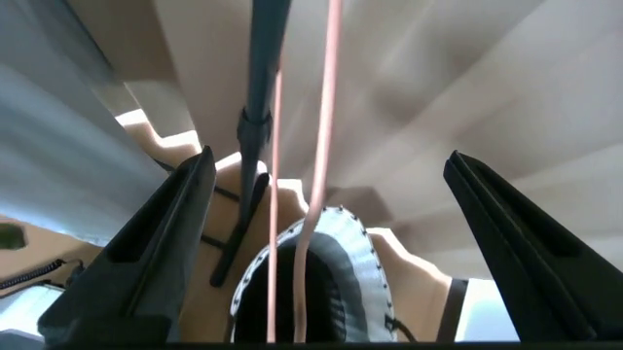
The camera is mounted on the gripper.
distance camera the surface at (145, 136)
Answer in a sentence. As far as I can tell, the surface at (145, 136) is 101.8 centimetres from the camera.
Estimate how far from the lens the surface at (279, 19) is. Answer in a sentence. Seen from the camera, the surface at (279, 19) lies at a depth of 15.4 centimetres.
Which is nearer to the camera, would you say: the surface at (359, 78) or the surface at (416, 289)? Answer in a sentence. Looking at the surface at (359, 78) and the surface at (416, 289), what sits nearer the lens is the surface at (359, 78).
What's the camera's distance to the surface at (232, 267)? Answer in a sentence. The surface at (232, 267) lies at roughly 102.9 centimetres from the camera.
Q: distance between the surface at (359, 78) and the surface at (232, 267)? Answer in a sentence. The surface at (359, 78) and the surface at (232, 267) sit about 78.9 centimetres from each other.
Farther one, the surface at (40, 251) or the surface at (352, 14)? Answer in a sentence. Checking the surface at (40, 251) against the surface at (352, 14), the farther from the camera turns out to be the surface at (40, 251).
